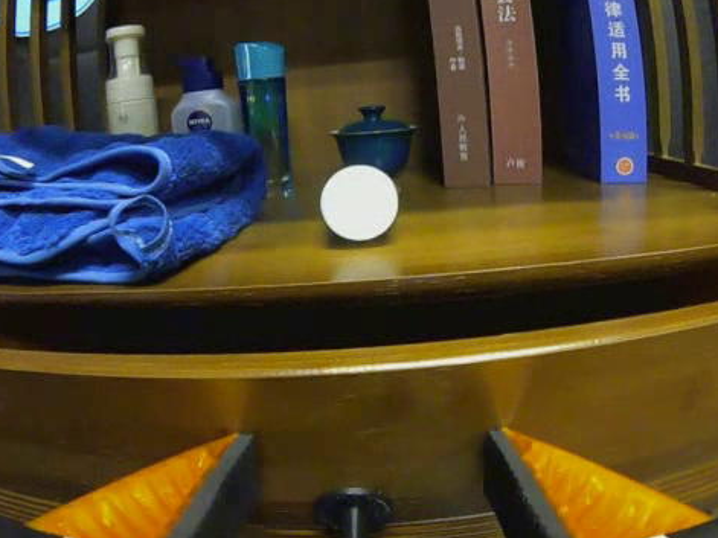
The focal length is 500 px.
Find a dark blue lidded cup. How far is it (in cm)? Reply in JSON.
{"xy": [374, 137], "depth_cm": 38.7}
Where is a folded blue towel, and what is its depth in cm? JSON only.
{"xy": [87, 200], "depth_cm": 19.8}
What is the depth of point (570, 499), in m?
0.095
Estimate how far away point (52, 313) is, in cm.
20.2
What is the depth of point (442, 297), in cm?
18.8
